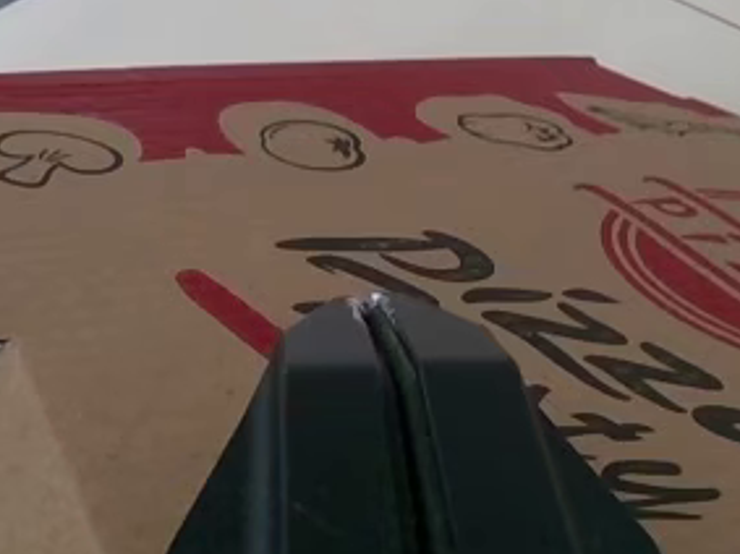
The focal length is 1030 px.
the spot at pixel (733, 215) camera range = 19.9 centimeters
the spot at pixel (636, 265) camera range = 16.2 centimeters
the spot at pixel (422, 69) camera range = 23.8 centimeters
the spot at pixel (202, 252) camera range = 14.1 centimeters
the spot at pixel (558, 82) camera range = 25.6 centimeters
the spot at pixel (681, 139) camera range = 23.2 centimeters
